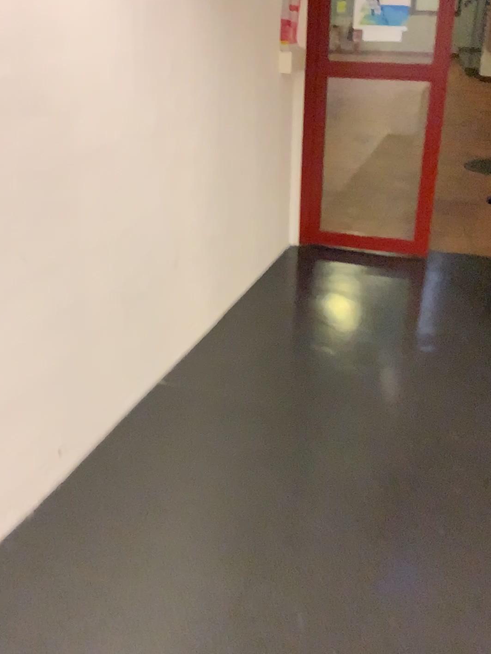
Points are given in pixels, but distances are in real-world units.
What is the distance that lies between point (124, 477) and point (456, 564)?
1.08 m

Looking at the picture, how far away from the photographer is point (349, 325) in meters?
3.57

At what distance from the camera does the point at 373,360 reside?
325cm

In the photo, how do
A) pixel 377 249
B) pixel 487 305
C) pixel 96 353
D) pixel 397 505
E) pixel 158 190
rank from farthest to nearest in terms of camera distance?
pixel 377 249, pixel 487 305, pixel 158 190, pixel 96 353, pixel 397 505

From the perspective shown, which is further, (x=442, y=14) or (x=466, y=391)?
(x=442, y=14)

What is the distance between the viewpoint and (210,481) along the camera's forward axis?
8.01 feet

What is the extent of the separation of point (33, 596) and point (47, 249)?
3.12 ft

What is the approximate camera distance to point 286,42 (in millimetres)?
4038

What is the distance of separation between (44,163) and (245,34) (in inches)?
68.1

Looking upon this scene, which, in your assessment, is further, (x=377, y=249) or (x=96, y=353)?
(x=377, y=249)

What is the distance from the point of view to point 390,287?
3996 millimetres

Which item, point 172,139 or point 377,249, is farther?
point 377,249

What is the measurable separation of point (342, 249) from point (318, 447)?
2.07 meters

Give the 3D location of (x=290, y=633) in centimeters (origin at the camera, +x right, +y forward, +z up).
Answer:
(11, 186, -76)

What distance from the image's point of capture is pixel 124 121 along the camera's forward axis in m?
2.46

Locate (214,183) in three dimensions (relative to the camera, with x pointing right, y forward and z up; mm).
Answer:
(-141, 3319, 645)

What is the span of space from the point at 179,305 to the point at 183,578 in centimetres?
137

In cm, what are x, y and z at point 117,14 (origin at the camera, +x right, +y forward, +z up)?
(-41, 233, 99)

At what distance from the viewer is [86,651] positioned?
71.0 inches

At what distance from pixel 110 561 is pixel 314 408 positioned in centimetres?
107

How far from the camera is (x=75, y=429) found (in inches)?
98.1

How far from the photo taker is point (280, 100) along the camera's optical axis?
13.4ft

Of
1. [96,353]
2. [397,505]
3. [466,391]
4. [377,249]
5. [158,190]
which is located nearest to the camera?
[397,505]
